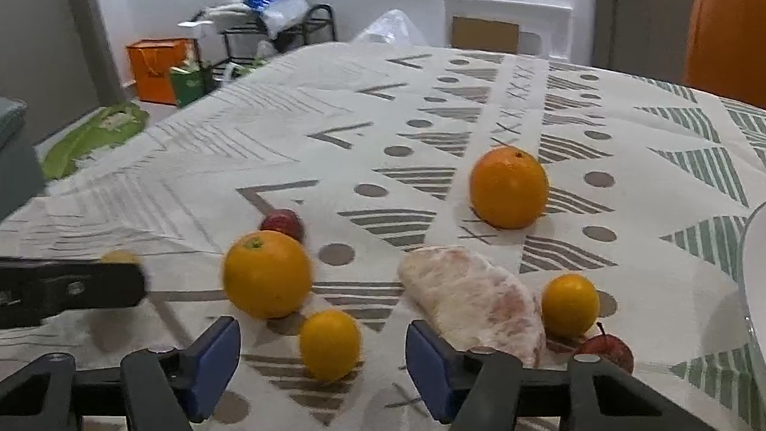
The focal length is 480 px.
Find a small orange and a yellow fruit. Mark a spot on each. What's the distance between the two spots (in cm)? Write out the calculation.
Small orange: at (506, 180), depth ≈ 22.2 cm
Yellow fruit: at (331, 338), depth ≈ 17.3 cm
Gap in the image plane ≈ 10.6 cm
Depth gap = 22.2 - 17.3 = 4.9 cm
Total distance = √(gap in the image plane² + depth gap²) = √(10.6² + 4.9²) = 11.7 cm
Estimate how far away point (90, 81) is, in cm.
249.3
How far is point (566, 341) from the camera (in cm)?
17.2
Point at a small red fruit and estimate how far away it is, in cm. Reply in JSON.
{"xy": [606, 344], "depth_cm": 14.6}
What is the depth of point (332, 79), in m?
0.43
